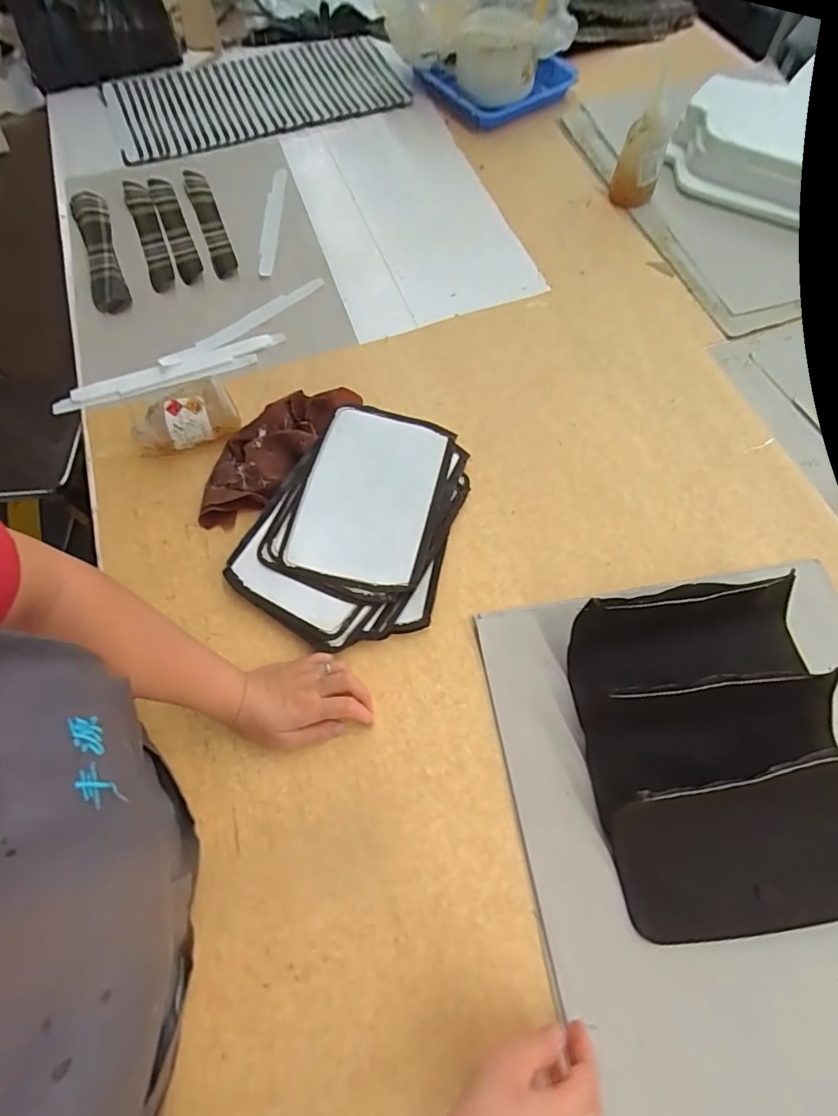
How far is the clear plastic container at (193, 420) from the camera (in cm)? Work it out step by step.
Endpoints: (134, 435), (233, 403)
Real size ~ 12.6 cm
Size in the image = sqrt((233 - 134)**2 + (435 - 403)**2) = 104 px
Focal length ~ 500 px
Depth = focal length * real size / size in the image = 500 * 12.6 / 104 = 60.6 cm
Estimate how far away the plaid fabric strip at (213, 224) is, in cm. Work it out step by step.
Endpoints: (191, 170), (230, 278)
Real size ~ 18.5 cm
Size in the image = sqrt((230 - 191)**2 + (278 - 170)**2) = 115 px
Depth = focal length * real size / size in the image = 500 * 18.5 / 115 = 80.4 cm
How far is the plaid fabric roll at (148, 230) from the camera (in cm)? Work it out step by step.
Endpoints: (130, 181), (166, 292)
Real size ~ 18.2 cm
Size in the image = sqrt((166 - 130)**2 + (292 - 181)**2) = 117 px
Depth = focal length * real size / size in the image = 500 * 18.2 / 117 = 77.8 cm
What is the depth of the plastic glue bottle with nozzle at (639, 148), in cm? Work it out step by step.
Endpoints: (666, 70), (625, 208)
Real size ~ 20.4 cm
Size in the image = sqrt((666 - 625)**2 + (208 - 70)**2) = 144 px
Depth = focal length * real size / size in the image = 500 * 20.4 / 144 = 70.8 cm
